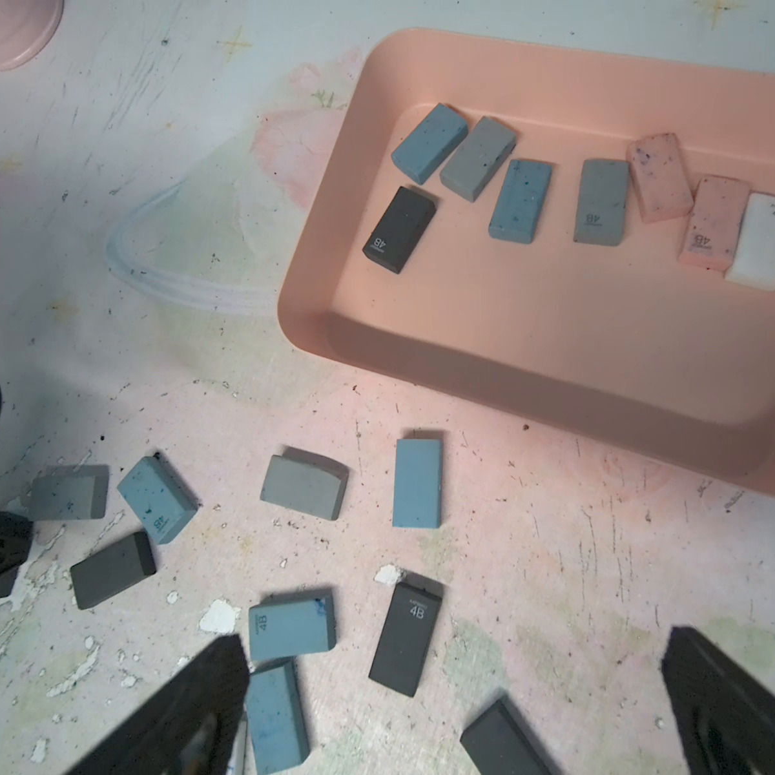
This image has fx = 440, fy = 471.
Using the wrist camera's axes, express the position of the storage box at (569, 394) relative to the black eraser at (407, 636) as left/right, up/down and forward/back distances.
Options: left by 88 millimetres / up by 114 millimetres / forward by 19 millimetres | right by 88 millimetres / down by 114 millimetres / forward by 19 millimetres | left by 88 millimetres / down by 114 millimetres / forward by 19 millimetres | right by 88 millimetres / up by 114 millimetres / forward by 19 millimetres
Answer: right by 88 millimetres / up by 114 millimetres / forward by 19 millimetres
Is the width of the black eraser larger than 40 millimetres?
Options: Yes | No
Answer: No
